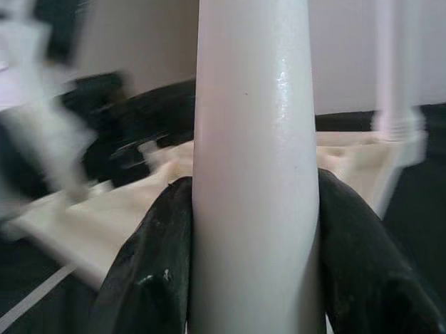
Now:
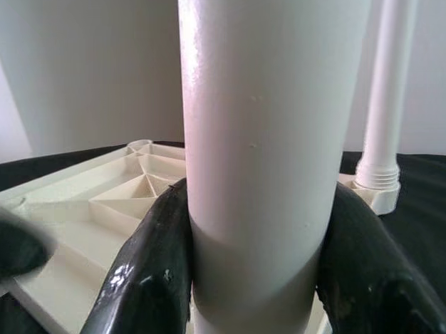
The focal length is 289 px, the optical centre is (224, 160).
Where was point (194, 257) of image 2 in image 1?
on the gripper
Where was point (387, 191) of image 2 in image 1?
[406, 143]
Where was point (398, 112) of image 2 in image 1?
[408, 61]
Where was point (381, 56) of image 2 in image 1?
[384, 7]
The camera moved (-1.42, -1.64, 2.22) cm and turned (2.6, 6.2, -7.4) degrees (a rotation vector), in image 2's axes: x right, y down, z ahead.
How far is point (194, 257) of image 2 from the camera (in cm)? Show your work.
Match in image 1: it moves with the camera, so can't triangulate
Depth by eye: about 7.2 cm
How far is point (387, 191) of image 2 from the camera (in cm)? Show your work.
Match in image 1: (406, 143)
Lens distortion: small
With the camera's turn undone = (406, 143) rotated by (-2.6, -6.2, 7.4) degrees = (365, 177)
Shift in x = 365 - 387 = -22 px
Pixels from centre = 365 - 224 = 141 px
Depth = (focal length * move right - pixels from centre * move ahead) / shift = (289 * (-1.42) - 141 * 2.22) / (-22) = (-410.38 - 313.02) / (-22) = -723.4 / (-22) = 32.9 cm
